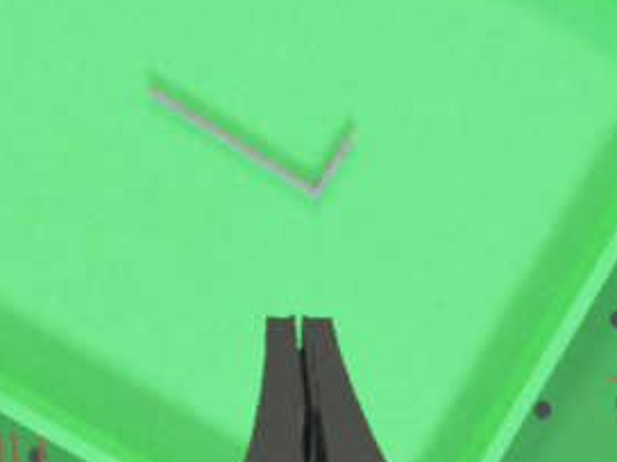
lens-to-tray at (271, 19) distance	10 in.
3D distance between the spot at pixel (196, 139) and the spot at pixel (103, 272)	2 in.
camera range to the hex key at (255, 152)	10 in.
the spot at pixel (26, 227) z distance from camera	10 in.
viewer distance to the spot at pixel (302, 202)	10 in.
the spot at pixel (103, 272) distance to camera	10 in.
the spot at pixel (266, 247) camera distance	10 in.
